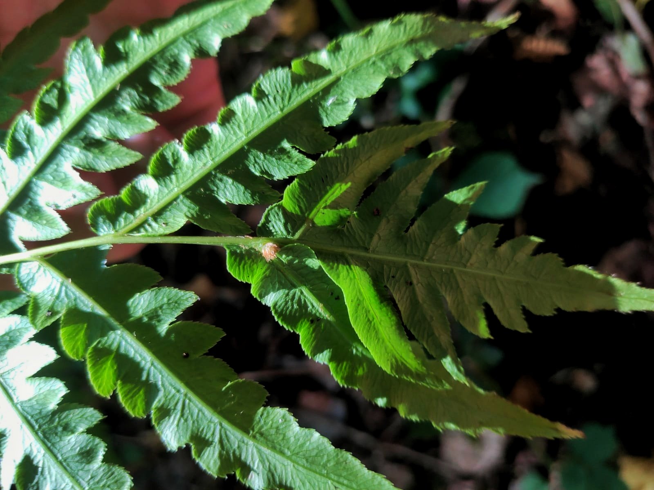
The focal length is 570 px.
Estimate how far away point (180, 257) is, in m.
0.23
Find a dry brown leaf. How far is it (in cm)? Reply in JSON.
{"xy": [539, 48], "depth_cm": 20.3}
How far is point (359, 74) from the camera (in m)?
0.10
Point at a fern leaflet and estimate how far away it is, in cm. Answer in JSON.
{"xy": [272, 129], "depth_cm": 10.4}
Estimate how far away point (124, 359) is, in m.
0.11
